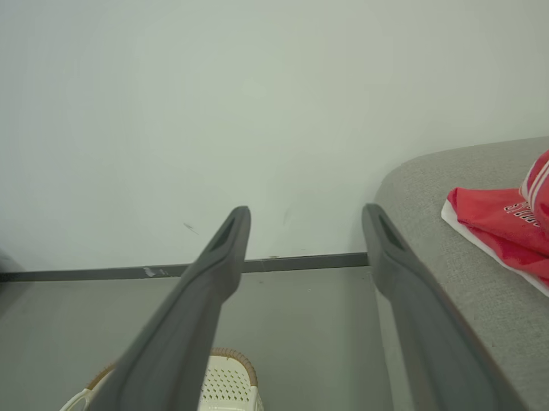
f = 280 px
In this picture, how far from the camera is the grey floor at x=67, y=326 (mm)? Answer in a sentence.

Along the camera's viewing axis, the grey floor at x=67, y=326 is 783 mm out.

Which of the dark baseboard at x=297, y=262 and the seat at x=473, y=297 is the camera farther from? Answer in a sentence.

In terms of distance to the camera, between the dark baseboard at x=297, y=262 and the seat at x=473, y=297 the larger belongs to the dark baseboard.

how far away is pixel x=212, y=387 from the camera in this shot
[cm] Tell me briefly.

Pixel x=212, y=387 sits 49.3 cm from the camera.

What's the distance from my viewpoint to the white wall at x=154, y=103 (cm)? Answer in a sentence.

Seen from the camera, the white wall at x=154, y=103 lies at a depth of 53.6 cm.

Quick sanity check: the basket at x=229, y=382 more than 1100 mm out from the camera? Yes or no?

No.

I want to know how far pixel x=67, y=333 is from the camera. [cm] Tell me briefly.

From the lens, pixel x=67, y=333 is about 75.9 cm away.

